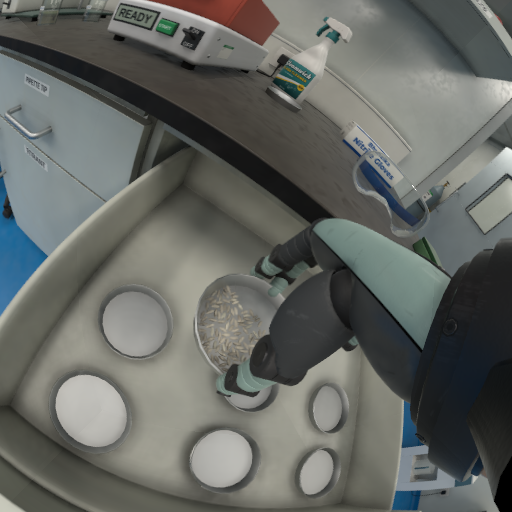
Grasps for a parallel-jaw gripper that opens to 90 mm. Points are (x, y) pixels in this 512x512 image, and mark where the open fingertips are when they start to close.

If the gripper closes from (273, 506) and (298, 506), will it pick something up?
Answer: No

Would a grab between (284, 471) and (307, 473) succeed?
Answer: Yes

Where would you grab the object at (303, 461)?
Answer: [[294, 496], [313, 445]]

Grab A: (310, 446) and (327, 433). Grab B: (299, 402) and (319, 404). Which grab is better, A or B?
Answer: B

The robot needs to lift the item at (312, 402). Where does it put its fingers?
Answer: [[298, 401], [320, 410]]

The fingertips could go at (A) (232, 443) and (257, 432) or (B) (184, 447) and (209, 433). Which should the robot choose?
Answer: A

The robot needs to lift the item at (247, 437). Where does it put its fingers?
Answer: [[236, 459], [270, 454]]

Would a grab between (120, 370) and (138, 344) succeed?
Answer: Yes

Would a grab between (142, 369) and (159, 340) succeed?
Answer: No

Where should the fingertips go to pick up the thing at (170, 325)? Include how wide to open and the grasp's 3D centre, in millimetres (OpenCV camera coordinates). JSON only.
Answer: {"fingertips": [[157, 330], [179, 337]], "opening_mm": 29, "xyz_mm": [-104, 92, 246]}

